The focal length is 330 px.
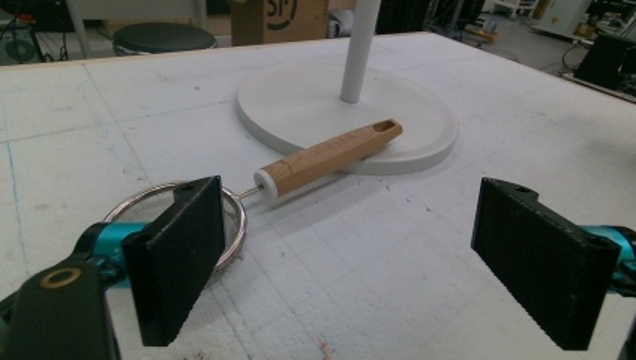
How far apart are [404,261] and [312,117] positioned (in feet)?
0.483

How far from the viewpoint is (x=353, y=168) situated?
0.237 meters

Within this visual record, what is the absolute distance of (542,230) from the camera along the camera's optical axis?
0.072 m

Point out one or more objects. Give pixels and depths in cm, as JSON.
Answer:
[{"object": "tapered handle", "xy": [330, 153], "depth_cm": 20.9}]

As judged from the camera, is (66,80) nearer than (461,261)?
No

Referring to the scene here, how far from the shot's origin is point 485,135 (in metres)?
0.319

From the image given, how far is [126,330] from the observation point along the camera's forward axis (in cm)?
12.9

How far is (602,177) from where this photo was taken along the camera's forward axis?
28.5cm

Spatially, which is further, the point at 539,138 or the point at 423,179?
the point at 539,138

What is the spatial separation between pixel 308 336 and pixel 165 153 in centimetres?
16.1

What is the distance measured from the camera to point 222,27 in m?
2.500

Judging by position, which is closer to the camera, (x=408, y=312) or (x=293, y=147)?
(x=408, y=312)

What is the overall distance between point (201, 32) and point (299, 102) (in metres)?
1.061

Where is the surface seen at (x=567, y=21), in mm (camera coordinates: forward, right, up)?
(4140, 3197, 2031)

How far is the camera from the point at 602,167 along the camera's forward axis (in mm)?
300

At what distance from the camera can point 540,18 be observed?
433.5 centimetres

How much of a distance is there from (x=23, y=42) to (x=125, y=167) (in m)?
1.574

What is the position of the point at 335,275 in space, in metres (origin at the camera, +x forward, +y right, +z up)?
(0.168, 0.009, -0.049)
